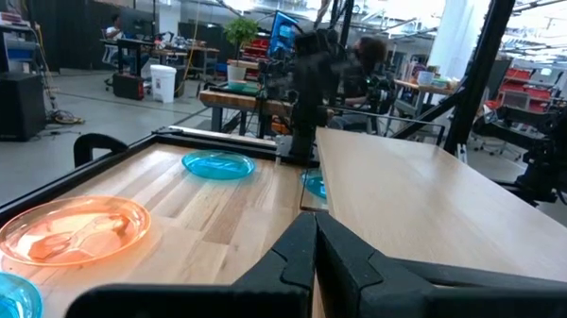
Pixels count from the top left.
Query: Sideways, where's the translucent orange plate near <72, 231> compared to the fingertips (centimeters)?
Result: 29.3 centimeters left
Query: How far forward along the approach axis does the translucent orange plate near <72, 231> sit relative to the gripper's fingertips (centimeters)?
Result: 24.6 centimeters
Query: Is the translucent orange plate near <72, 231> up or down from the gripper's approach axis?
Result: down
